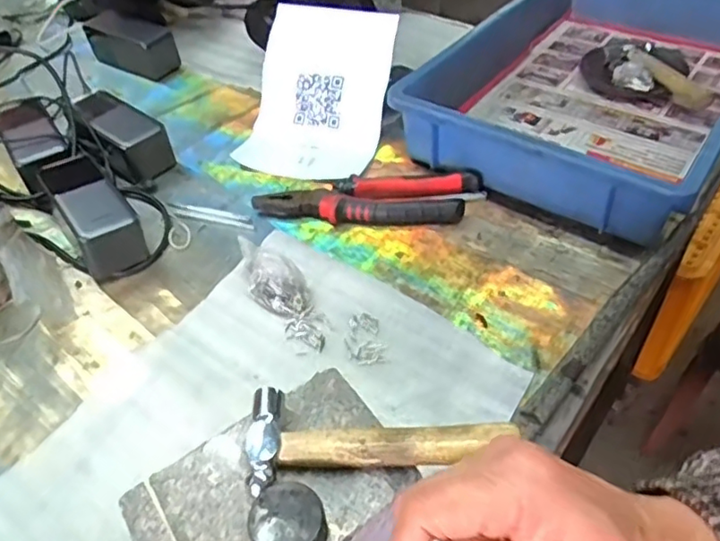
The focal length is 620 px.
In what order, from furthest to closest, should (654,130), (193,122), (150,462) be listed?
(193,122) > (654,130) > (150,462)

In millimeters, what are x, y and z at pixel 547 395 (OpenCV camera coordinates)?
(131, 87, 428)

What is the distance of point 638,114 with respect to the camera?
69.8 centimetres

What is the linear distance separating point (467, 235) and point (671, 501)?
34.8cm

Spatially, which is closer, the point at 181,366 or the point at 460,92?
the point at 181,366

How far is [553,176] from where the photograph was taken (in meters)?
0.537

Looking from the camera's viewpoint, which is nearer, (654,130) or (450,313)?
(450,313)

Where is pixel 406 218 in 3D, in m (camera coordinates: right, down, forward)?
(0.044, -0.049, 0.581)

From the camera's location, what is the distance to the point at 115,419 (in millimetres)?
438

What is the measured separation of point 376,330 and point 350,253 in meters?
0.088

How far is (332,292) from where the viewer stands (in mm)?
529

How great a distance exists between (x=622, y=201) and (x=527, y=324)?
13.0 centimetres

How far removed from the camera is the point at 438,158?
2.044 feet

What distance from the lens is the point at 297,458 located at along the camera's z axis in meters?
0.342

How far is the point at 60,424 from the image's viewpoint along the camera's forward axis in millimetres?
451

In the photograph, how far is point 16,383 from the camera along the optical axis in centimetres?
48.2

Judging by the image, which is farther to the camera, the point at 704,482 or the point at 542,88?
the point at 542,88

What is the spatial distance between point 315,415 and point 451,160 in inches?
13.12

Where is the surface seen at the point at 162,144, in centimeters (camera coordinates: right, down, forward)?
(-21.1, -13.4, 65.7)

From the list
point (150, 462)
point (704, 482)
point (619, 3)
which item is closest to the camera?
point (704, 482)

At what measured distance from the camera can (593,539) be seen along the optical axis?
213mm

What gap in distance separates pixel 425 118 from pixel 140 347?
33.1 centimetres

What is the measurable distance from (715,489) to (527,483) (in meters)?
0.098
